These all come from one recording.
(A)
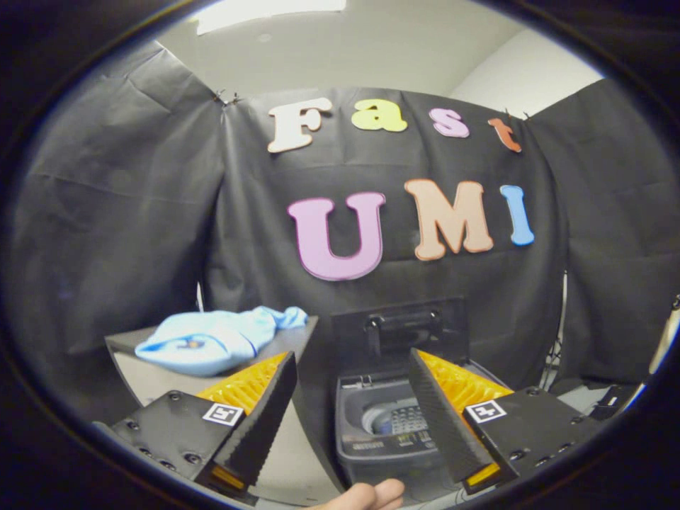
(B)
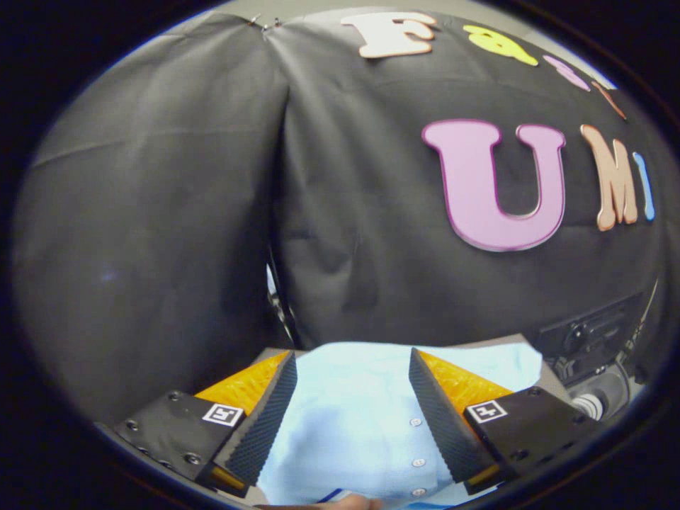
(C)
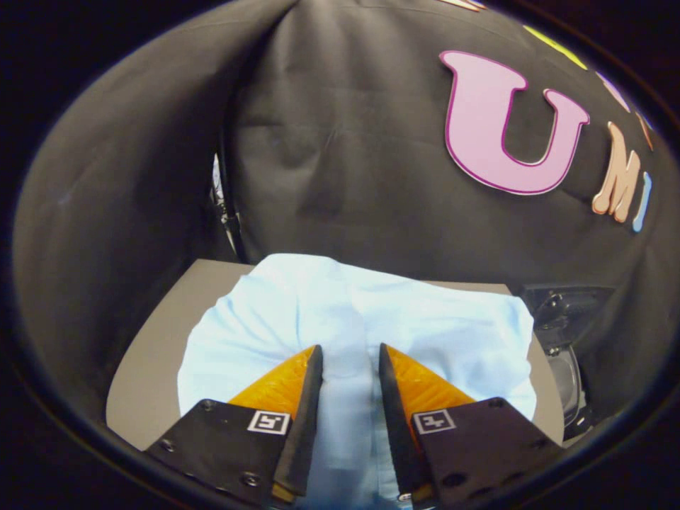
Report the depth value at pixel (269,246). 41 cm from the camera.
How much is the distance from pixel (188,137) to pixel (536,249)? Somewhere around 66 cm.
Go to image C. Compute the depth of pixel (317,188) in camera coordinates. 36 cm.
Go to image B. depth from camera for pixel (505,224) About 36 cm.
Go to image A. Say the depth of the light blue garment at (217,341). 21 cm or so.
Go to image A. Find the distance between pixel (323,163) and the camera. 74 cm.
